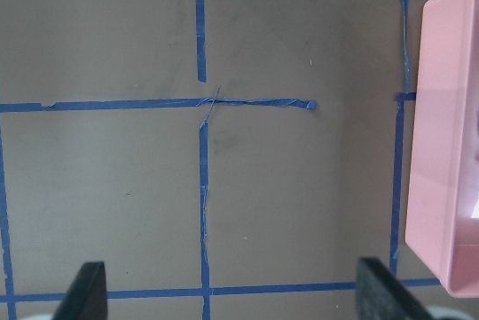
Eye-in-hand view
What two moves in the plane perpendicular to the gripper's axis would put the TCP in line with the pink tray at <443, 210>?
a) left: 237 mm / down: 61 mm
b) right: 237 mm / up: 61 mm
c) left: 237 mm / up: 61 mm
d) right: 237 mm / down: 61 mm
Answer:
d
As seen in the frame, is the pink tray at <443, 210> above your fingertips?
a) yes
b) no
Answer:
a
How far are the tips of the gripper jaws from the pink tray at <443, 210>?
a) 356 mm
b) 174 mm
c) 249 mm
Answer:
a
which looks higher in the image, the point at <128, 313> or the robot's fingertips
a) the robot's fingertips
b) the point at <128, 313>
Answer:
a
